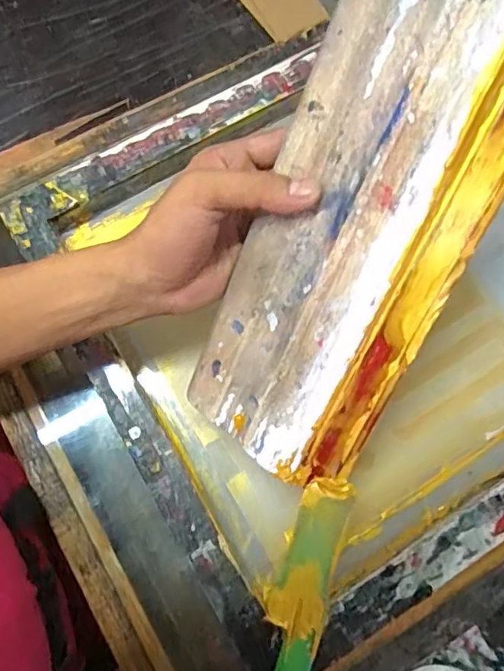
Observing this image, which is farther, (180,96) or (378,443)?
(180,96)

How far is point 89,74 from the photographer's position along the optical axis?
687 millimetres

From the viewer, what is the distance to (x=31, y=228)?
17.07 inches

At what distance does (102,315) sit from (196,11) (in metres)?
0.571

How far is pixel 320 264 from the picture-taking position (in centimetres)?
30.9

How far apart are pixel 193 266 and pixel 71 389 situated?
7.41 inches

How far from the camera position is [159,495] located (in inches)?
15.78

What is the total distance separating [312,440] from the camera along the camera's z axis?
0.337 meters

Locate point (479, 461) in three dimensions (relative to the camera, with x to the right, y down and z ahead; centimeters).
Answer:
(17.3, 9.6, 45.8)

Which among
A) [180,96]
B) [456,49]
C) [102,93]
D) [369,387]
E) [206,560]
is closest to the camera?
[456,49]

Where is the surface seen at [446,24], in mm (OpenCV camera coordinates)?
(85, -140, 251)

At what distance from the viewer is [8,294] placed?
0.323 m

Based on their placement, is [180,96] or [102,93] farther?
[102,93]

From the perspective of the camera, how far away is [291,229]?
314mm

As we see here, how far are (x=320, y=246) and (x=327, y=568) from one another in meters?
0.188

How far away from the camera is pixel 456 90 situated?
256 mm

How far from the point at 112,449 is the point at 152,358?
3.05 inches

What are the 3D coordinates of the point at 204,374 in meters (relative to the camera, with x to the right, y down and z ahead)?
(-0.034, 0.025, 0.366)

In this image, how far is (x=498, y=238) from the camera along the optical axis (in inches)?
19.60

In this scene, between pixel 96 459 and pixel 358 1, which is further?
pixel 96 459

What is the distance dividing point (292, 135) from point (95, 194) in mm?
210

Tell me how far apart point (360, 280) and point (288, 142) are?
86mm

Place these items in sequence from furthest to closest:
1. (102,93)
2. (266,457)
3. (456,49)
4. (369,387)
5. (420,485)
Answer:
(102,93)
(420,485)
(266,457)
(369,387)
(456,49)
